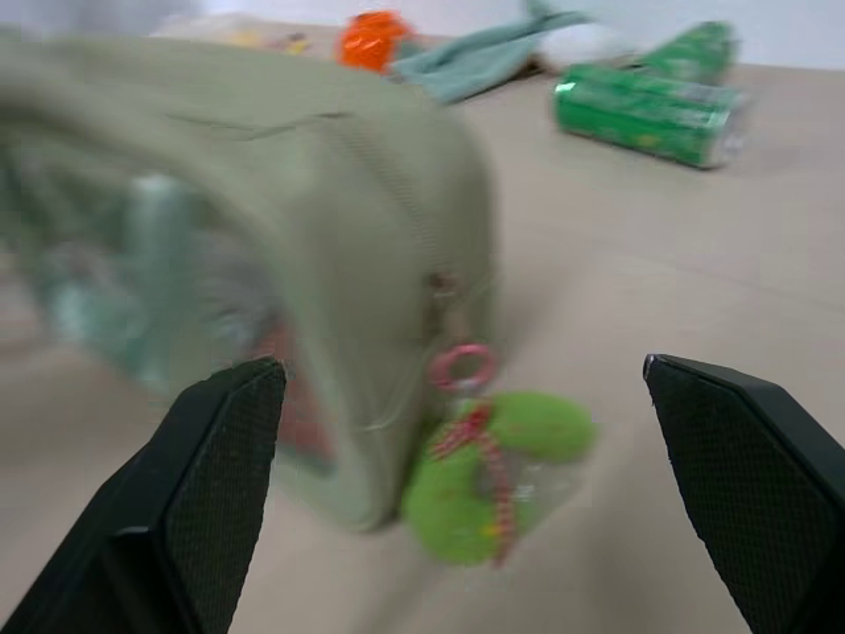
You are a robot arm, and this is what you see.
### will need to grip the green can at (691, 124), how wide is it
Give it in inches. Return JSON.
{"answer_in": 2.2}

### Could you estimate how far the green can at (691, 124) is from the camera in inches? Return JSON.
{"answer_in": 15.0}

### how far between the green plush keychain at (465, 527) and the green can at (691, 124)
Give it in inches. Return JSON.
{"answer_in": 13.3}

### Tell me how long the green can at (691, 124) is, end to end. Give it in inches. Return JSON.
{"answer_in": 5.8}

